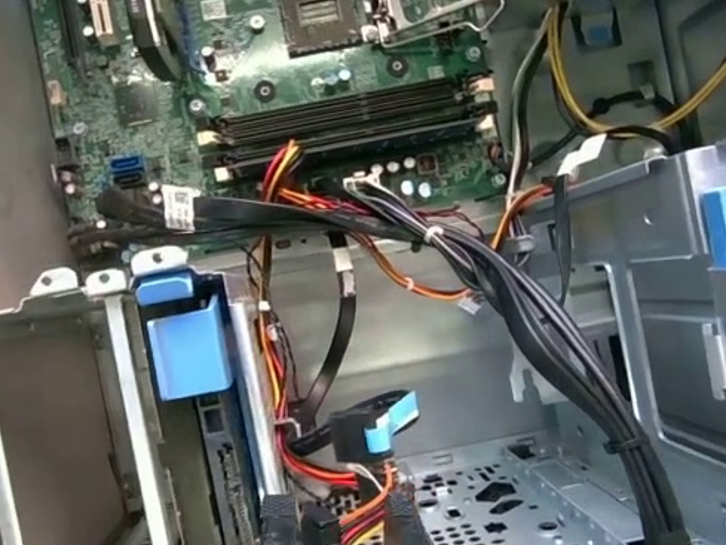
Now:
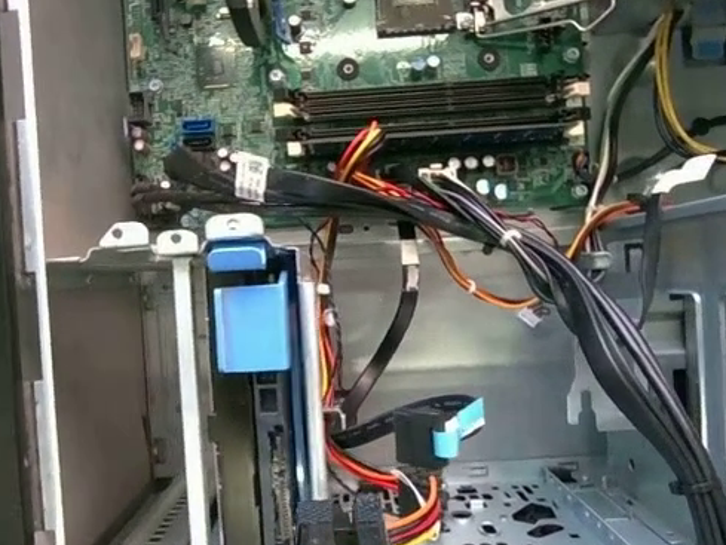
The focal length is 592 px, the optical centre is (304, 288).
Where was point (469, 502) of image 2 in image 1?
[435, 490]
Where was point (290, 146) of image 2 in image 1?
[217, 172]
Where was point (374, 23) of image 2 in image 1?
[285, 44]
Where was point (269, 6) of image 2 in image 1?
[179, 41]
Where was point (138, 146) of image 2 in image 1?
[70, 190]
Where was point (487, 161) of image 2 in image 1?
[408, 162]
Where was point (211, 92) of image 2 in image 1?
[135, 129]
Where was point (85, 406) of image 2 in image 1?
[44, 451]
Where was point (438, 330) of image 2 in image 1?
[388, 329]
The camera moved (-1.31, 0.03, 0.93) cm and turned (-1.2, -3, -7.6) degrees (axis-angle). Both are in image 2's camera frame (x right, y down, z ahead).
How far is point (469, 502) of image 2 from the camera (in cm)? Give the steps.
In image 1: (435, 490)
Lens distortion: small
With the camera's turn undone = (435, 490) rotated by (1.2, 3, 7.6) degrees = (439, 496)
Shift in x = 439 - 469 = -30 px
Pixels from centre = 439 - 304 = 135 px
Depth = (focal length · move right - pixels from centre · move ahead) / shift = (592 · (-1.31) - 135 · 0.93) / (-30) = (-775.52 - 125.55) / (-30) = -901.07 / (-30) = 30.0 cm
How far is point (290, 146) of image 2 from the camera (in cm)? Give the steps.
In image 1: (217, 172)
Lens distortion: small
With the camera's turn undone = (217, 172) rotated by (1.2, 3, 7.6) degrees = (265, 151)
Shift in x = 265 - 290 = -25 px
Pixels from centre = 265 - 304 = -39 px
Depth = (focal length · move right - pixels from centre · move ahead) / shift = (592 · (-1.31) - (-39) · 0.93) / (-25) = (-775.52 - (-36.27)) / (-25) = -739.25 / (-25) = 29.6 cm
